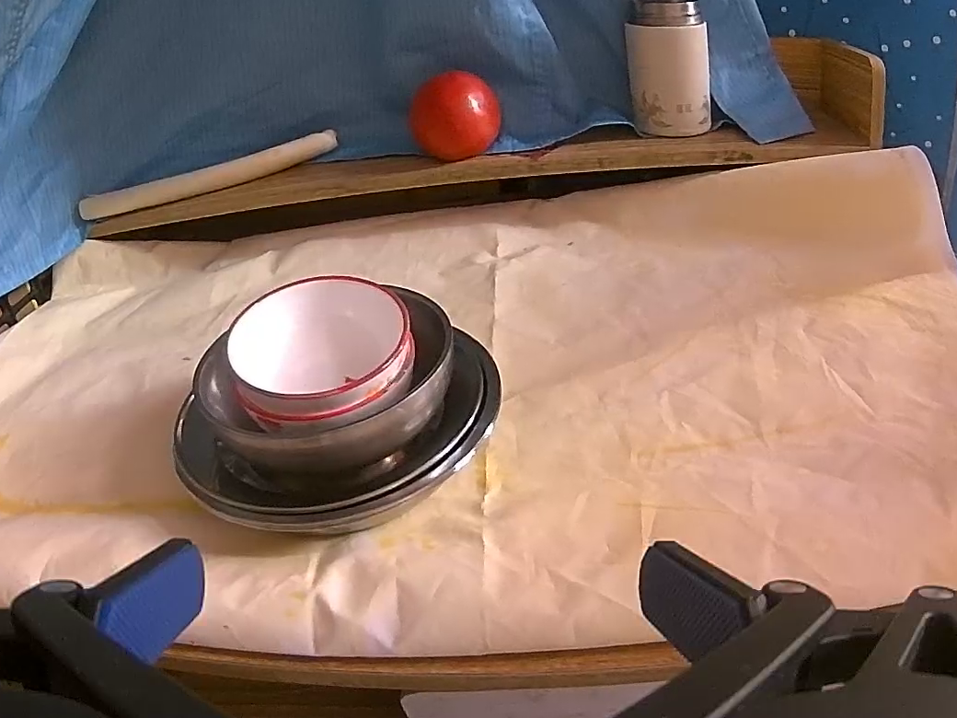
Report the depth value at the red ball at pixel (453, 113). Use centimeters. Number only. 48.9
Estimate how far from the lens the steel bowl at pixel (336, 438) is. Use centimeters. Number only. 28.6
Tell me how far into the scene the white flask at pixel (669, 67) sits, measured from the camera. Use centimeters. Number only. 46.6
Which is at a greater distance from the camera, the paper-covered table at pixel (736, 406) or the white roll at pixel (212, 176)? white roll
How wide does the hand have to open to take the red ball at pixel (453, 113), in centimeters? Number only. 7.1
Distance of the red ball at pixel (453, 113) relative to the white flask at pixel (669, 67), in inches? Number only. 6.8
